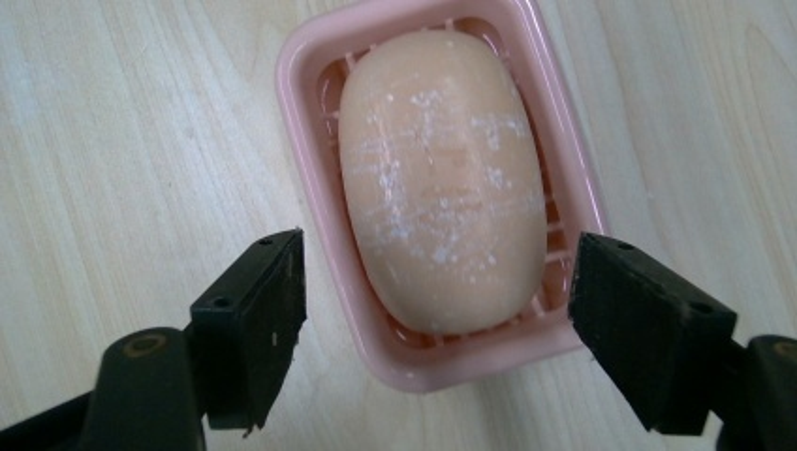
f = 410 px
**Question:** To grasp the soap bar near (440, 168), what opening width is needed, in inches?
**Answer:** around 2.2 inches

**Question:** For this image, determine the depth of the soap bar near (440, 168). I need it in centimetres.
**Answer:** around 11.3 centimetres

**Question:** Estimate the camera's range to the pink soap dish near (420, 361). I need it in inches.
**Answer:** around 5.0 inches

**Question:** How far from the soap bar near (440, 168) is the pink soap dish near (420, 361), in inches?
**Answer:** around 2.4 inches

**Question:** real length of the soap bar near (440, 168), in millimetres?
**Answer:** around 90 millimetres

